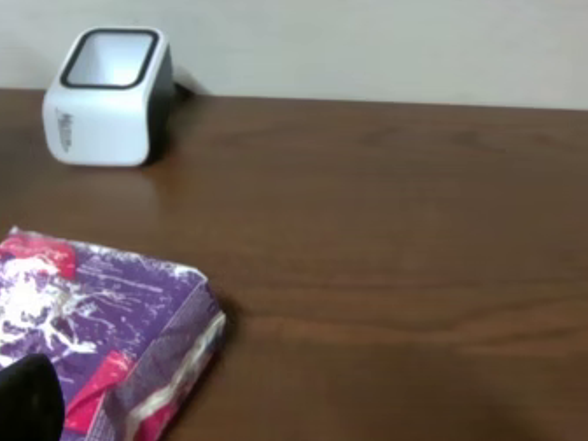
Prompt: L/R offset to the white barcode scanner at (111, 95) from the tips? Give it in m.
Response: 0.183 to the left

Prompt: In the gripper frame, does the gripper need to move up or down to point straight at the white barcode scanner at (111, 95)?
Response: down

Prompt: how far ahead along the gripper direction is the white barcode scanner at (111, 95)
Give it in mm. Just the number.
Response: 378

